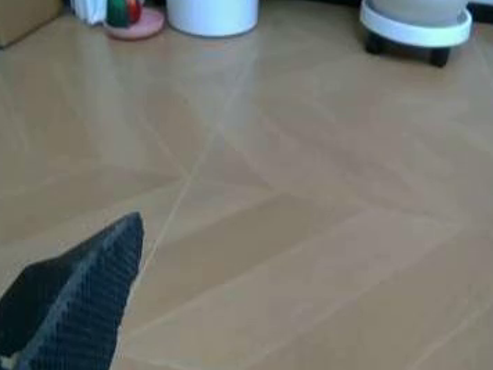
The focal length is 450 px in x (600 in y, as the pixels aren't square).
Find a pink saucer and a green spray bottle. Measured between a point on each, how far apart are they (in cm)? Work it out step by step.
Pink saucer: pixel (150, 22), depth: about 166.1 cm
Green spray bottle: pixel (117, 9), depth: about 157.4 cm
Offset across the image: about 9.2 cm
Depth offset = 166.1 - 157.4 = 8.7 cm
Straight-line distance = sqrt(offset across the image^2 + depth offset^2) = sqrt(9.2^2 + 8.7^2) = 12.7 cm
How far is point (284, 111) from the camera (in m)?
1.270
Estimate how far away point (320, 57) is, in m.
1.558
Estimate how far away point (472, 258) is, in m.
0.885
